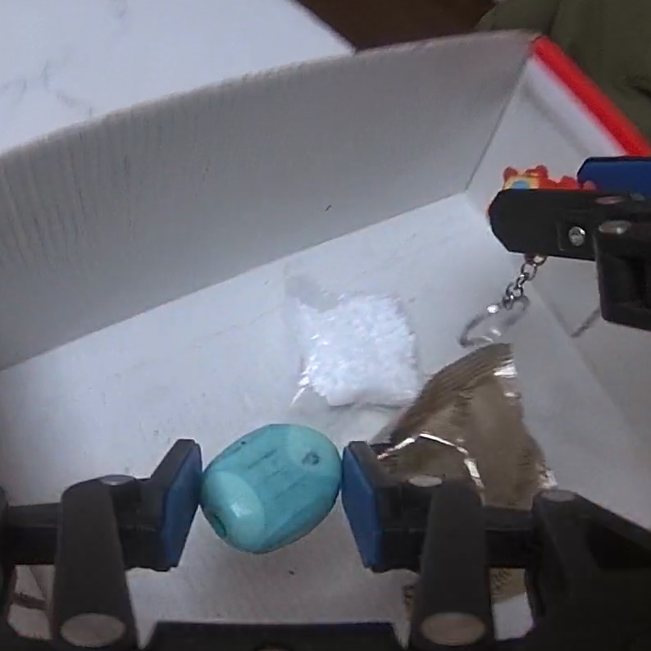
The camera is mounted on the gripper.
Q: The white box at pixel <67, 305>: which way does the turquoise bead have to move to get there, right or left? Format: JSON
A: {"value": "left"}
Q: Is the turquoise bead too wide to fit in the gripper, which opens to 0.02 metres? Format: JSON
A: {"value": true}
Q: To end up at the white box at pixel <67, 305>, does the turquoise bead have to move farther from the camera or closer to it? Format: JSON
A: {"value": "farther"}
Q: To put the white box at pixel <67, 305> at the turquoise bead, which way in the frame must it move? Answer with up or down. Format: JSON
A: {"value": "down"}
